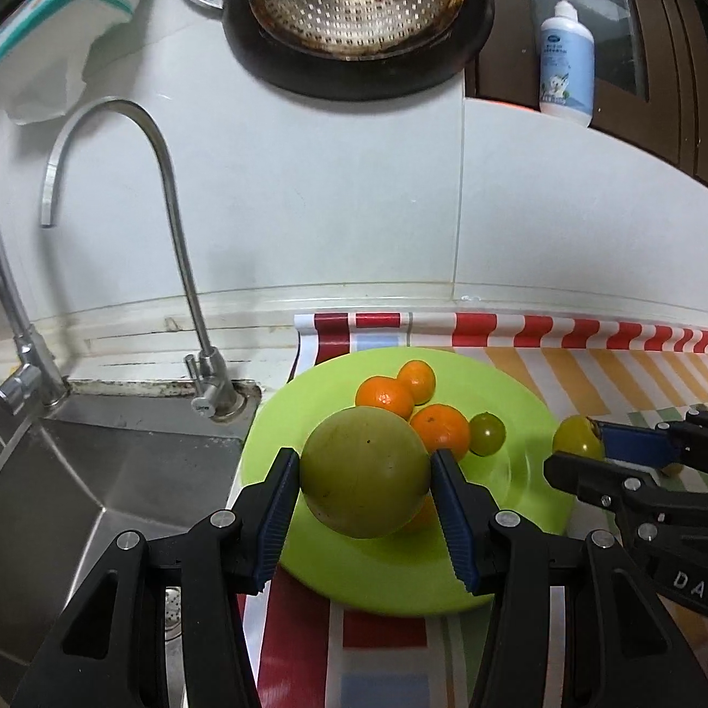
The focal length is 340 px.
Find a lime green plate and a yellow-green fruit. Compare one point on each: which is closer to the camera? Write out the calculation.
Lime green plate: at (400, 573), depth ≈ 14.6 cm
Yellow-green fruit: at (363, 470), depth ≈ 9.9 cm
Comparison: 9.9 < 14.6
Answer: yellow-green fruit
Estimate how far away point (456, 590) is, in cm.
13.4
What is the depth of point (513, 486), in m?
0.192
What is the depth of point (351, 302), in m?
0.325
